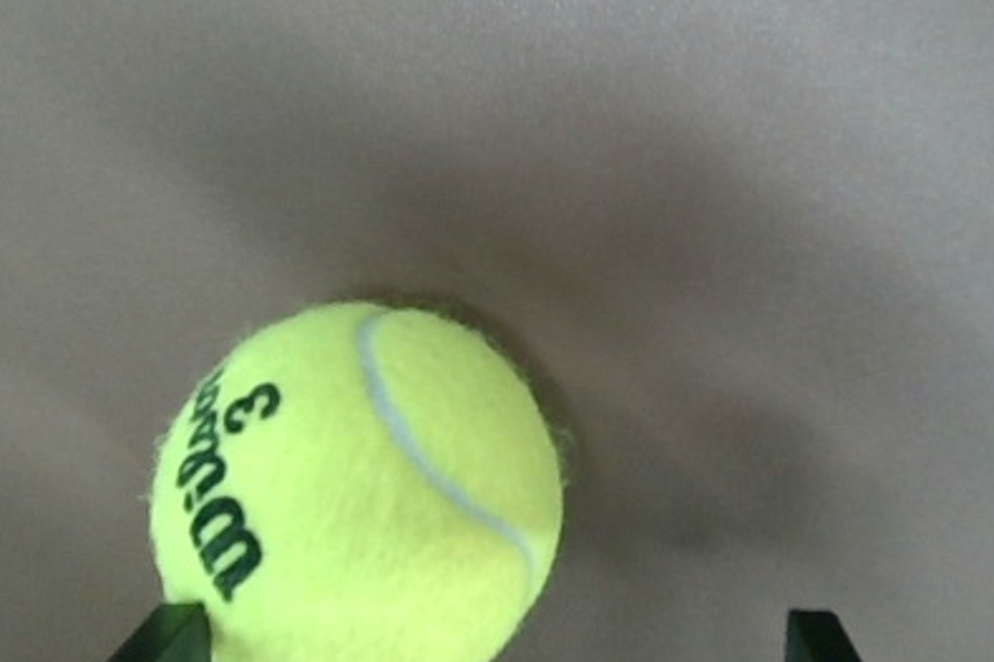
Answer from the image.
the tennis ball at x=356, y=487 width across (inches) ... 2.5
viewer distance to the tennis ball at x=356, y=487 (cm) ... 14.2
